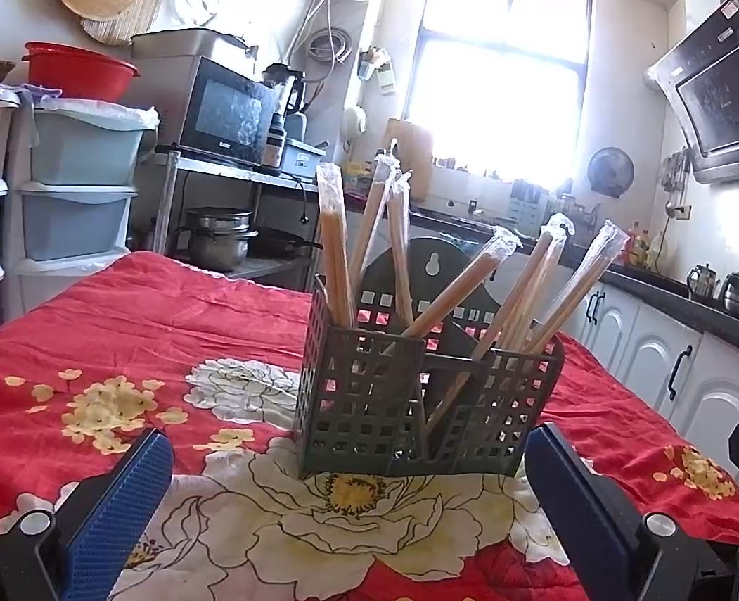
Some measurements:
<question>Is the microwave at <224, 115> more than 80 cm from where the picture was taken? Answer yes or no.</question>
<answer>Yes.</answer>
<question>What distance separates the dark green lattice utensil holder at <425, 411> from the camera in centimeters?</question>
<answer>28.0 cm.</answer>
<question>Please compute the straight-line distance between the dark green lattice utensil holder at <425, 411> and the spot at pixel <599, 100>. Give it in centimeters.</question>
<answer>271.3 cm.</answer>
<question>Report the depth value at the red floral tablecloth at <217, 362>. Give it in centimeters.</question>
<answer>38.2 cm.</answer>
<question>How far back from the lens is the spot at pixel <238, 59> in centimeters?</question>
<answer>109.8 cm.</answer>
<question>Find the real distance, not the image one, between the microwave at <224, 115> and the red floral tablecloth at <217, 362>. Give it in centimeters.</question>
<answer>96.1 cm.</answer>
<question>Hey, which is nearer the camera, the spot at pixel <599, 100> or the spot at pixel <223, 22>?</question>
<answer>The spot at pixel <223, 22>.</answer>
